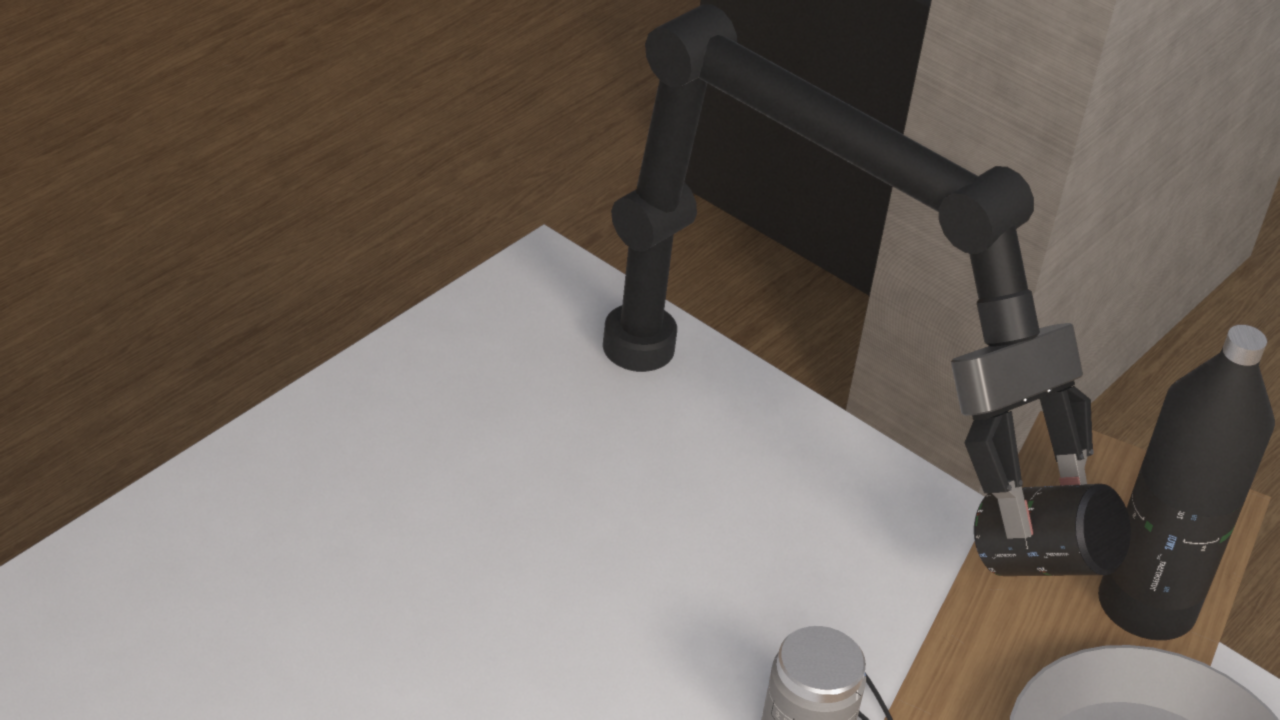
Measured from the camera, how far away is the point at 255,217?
353.2 centimetres

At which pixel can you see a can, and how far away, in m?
(1060, 533), 1.655 m

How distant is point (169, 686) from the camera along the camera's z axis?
5.431 feet

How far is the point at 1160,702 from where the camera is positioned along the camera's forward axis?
1.718 metres

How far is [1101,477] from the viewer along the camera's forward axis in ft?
6.317

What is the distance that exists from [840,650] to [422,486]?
0.438m

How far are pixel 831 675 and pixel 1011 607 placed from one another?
27.1 centimetres

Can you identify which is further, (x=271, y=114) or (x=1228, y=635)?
(x=271, y=114)

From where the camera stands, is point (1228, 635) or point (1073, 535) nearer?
point (1073, 535)

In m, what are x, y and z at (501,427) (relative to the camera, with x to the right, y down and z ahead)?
(-0.128, 0.063, 1.910)

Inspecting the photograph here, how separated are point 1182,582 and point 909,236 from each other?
1285 mm

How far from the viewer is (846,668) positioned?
159.6cm

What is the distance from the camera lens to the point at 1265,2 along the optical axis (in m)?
3.014

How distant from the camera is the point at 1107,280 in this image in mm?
3090

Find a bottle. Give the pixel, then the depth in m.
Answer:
(1191,490), 1.662 m

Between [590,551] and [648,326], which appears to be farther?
[648,326]

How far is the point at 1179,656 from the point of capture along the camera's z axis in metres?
1.709

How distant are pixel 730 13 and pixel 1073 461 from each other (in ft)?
5.984

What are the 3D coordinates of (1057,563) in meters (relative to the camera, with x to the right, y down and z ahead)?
(0.338, 0.165, 1.669)
